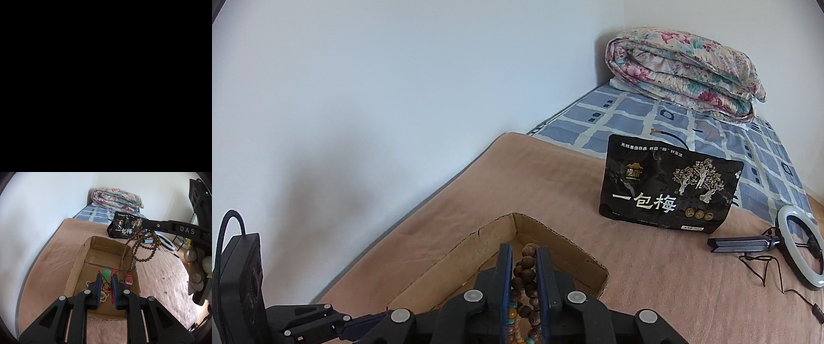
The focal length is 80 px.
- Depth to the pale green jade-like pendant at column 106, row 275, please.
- 122mm
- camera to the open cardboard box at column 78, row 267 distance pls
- 225mm
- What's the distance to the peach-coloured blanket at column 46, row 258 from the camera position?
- 249mm
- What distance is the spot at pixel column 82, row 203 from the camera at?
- 736mm
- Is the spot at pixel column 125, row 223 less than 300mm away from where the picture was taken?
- no
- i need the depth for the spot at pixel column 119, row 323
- 165mm
